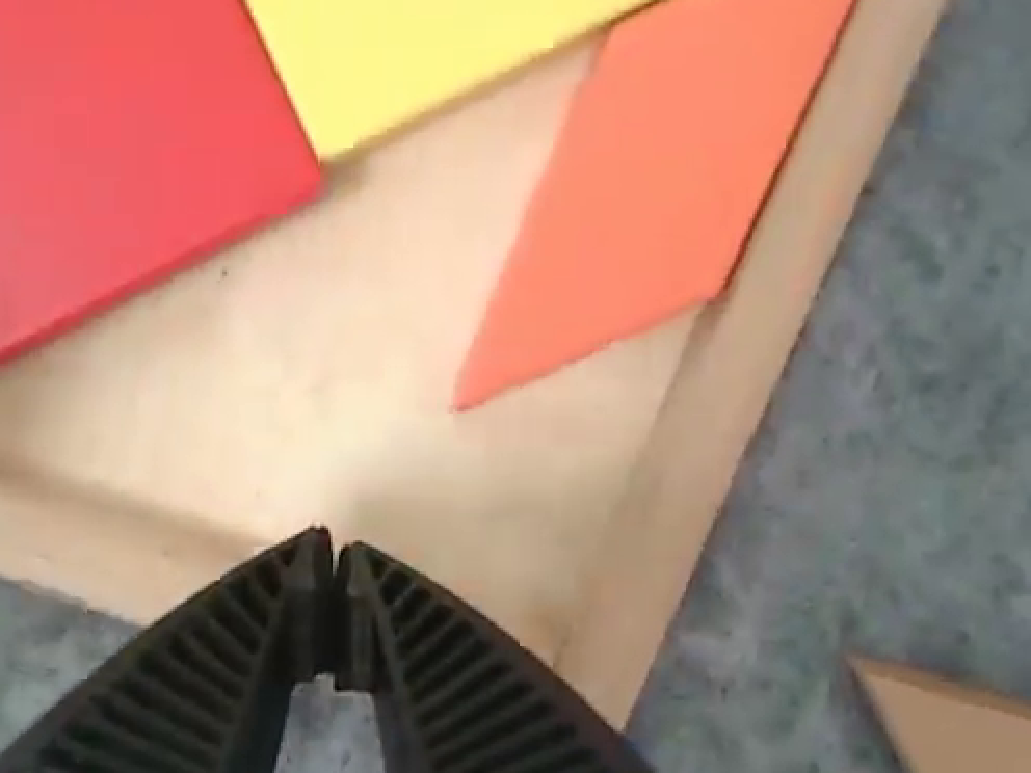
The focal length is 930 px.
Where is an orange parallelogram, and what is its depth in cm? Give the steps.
Location: (668, 173)
Edges: (569, 114), (763, 203)
Size in pixels = sqrt((763 - 569)^2 + (203 - 114)^2) = 213 px
Actual size: about 2.7 cm
Depth = focal length * actual size / size in pixels = 930 * 2.7 / 213 = 11.8 cm
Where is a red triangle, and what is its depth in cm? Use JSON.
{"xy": [86, 146], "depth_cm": 11.0}
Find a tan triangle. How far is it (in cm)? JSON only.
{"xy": [969, 767], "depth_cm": 13.0}
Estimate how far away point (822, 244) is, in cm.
11.7
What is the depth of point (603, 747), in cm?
8.8
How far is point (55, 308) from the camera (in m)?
0.113
